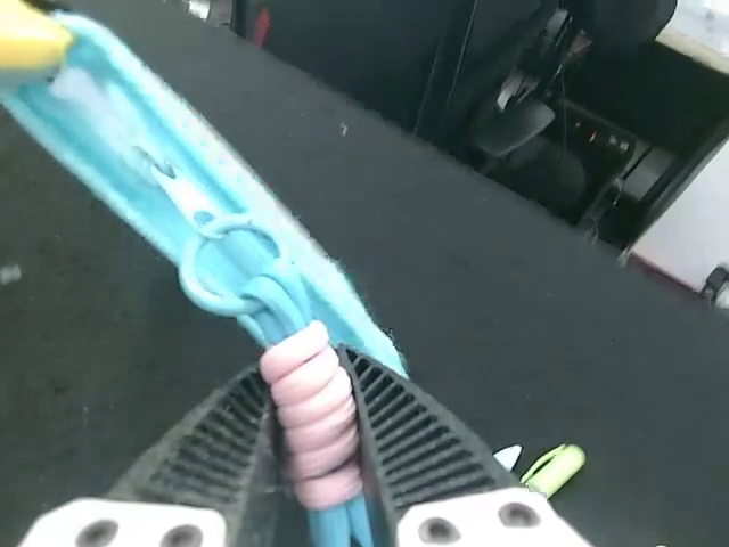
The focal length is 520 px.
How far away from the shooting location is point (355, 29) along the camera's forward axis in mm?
722

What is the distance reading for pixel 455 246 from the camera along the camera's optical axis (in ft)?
1.23

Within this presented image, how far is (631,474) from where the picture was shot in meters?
0.29

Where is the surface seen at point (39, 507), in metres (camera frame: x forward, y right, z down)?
(0.208, -0.129, 0.097)

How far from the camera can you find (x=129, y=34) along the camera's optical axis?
45.9 centimetres

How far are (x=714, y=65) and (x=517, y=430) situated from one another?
1192 millimetres

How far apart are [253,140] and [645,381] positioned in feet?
1.06

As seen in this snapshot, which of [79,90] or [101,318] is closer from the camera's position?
[79,90]

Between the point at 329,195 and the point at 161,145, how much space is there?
0.24m

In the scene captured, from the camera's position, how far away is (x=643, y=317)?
374 millimetres

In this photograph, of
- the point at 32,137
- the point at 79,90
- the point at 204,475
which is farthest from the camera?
the point at 32,137

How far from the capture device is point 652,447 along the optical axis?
0.989 feet

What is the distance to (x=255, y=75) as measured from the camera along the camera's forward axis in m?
0.47

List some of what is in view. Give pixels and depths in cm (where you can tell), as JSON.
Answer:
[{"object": "blue ring", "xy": [228, 267]}, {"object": "pouch", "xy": [148, 170], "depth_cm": 14.6}]

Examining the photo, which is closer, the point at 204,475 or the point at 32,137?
the point at 204,475

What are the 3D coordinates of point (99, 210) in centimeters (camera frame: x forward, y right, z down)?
(31.7, -15.9, -3.6)

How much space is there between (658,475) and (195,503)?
297 millimetres

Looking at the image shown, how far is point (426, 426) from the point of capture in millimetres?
99
